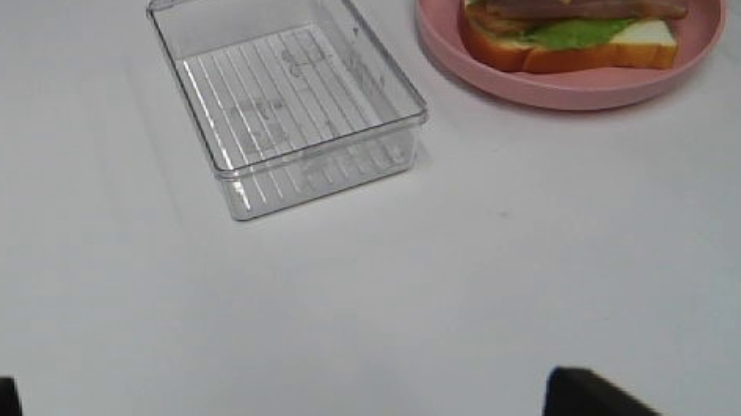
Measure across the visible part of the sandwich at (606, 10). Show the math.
Real size: about 15.1 cm
Edge pixels: (460, 16), (686, 8)
Size in pixels = sqrt((686 - 460)^2 + (16 - 8)^2) = 226 px
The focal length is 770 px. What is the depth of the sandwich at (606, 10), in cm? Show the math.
Depth = focal length * real size / size in pixels = 770 * 15.1 / 226 = 51.4 cm
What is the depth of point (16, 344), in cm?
42.7
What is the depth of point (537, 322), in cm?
41.3
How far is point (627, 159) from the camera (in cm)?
48.5
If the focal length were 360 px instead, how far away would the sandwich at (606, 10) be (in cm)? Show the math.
Depth = focal length * real size / size in pixels = 360 * 15.1 / 226 = 24.1 cm
